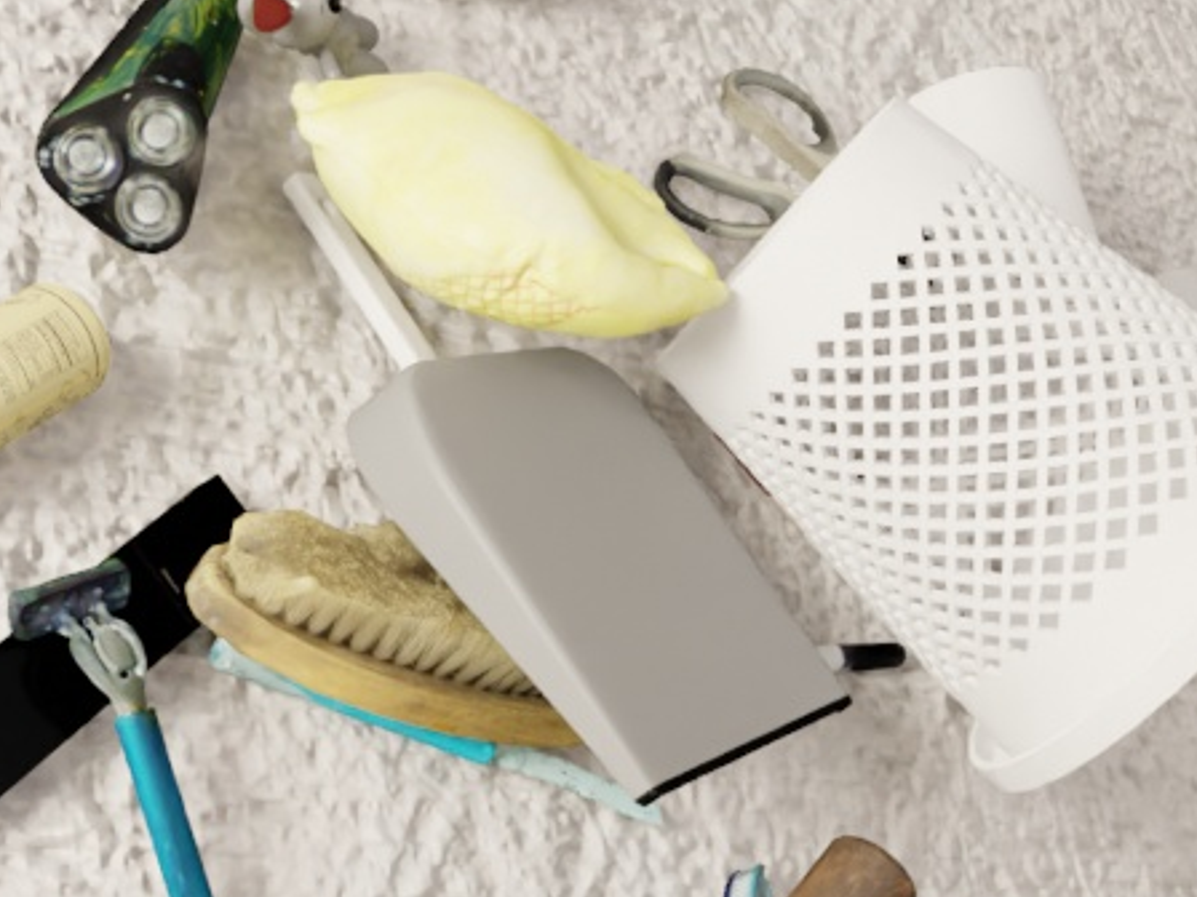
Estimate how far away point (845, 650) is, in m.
0.97
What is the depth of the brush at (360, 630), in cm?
79.1
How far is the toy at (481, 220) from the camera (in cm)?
85.4
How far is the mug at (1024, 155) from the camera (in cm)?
108.8
